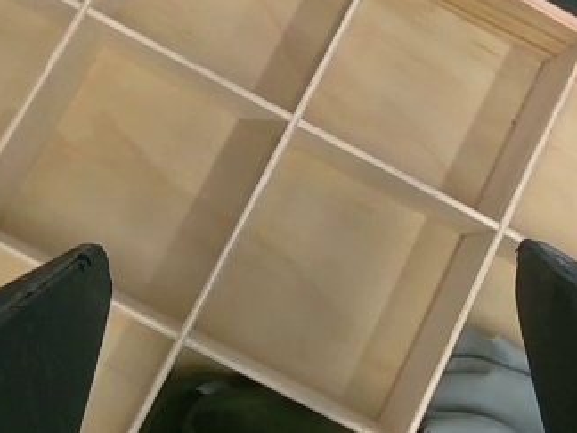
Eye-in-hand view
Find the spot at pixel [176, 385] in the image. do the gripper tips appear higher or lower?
Higher.

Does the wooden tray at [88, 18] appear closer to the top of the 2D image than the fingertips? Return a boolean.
True.

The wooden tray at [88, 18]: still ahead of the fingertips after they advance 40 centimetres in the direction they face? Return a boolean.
False

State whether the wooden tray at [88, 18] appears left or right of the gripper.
Left.

